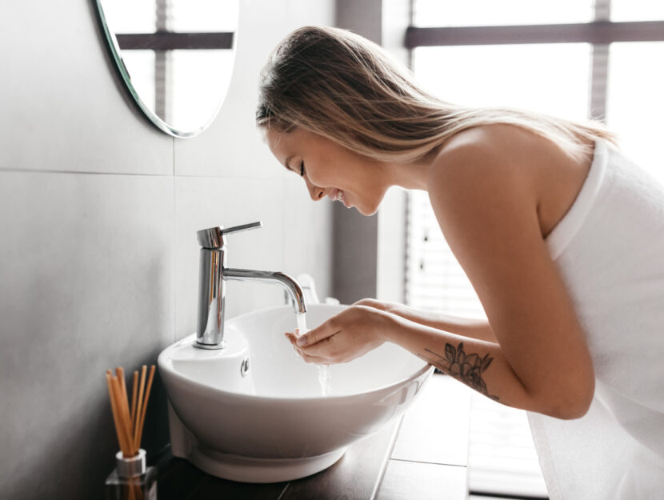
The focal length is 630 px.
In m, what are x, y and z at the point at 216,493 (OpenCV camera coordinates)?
(-0.17, 0.36, 0.94)

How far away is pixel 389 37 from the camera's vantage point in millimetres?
2227

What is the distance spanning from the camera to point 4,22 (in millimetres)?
688

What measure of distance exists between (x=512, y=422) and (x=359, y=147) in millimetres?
1268

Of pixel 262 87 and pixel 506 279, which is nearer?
pixel 506 279

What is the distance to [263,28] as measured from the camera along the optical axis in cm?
151

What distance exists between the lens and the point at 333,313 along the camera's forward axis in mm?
1358

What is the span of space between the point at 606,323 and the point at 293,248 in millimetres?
1009

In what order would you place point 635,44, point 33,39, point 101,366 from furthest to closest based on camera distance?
point 635,44, point 101,366, point 33,39

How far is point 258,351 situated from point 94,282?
453mm

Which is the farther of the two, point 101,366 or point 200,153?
point 200,153

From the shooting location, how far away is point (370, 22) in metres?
2.16

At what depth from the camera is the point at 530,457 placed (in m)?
1.77

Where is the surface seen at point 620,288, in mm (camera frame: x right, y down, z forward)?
(393, 52, 865)

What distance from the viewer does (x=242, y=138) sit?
139 centimetres

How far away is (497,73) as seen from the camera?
96.4 inches

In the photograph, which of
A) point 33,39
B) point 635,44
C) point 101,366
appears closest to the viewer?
point 33,39

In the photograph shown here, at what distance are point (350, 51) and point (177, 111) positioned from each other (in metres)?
0.31

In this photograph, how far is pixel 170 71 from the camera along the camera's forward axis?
106 cm

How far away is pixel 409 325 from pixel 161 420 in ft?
1.50

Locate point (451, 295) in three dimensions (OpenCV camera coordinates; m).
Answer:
(0.49, 0.19, 2.60)

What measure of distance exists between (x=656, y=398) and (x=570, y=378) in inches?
6.7
